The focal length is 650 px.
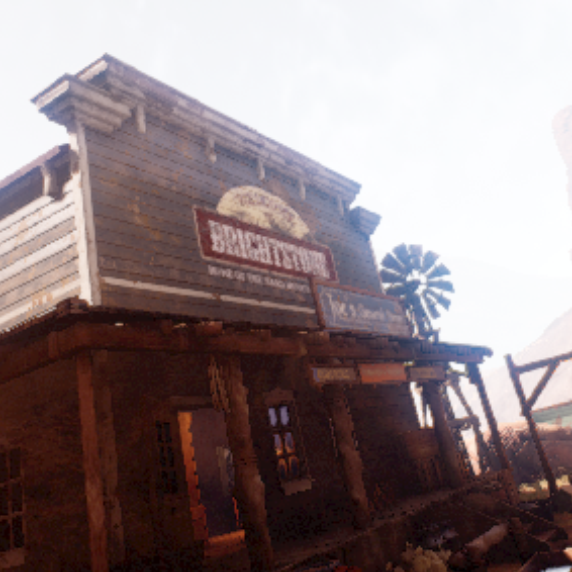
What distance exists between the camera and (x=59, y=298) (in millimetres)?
9606

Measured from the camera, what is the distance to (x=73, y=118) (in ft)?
32.5

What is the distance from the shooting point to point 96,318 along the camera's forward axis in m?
6.80

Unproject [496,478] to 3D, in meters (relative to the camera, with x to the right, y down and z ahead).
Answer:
(4.58, 4.05, 14.53)

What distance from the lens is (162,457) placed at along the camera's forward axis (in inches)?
372

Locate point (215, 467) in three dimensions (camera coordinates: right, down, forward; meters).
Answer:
(-2.05, 5.21, 20.22)

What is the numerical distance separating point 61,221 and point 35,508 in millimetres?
3931

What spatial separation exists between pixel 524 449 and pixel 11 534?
17.5 m

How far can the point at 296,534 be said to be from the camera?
11.3 meters

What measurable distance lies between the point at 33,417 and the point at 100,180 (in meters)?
3.53

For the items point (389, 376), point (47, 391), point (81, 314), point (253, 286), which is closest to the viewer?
point (81, 314)

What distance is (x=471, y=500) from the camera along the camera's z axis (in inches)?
473

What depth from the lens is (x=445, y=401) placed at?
22403 mm

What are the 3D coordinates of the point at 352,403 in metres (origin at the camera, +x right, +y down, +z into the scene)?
(1.46, 2.42, 14.37)

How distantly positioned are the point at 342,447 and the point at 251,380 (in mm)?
2313

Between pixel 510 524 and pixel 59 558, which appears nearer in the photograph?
pixel 510 524

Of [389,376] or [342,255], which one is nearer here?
[389,376]

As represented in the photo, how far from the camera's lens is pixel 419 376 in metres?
12.8

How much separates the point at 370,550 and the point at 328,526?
169 centimetres

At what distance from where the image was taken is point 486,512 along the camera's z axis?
1180 cm

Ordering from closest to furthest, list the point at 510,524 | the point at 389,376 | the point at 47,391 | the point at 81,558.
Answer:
the point at 510,524 → the point at 81,558 → the point at 47,391 → the point at 389,376

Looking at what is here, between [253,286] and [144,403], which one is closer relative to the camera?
[144,403]

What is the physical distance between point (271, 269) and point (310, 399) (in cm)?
266
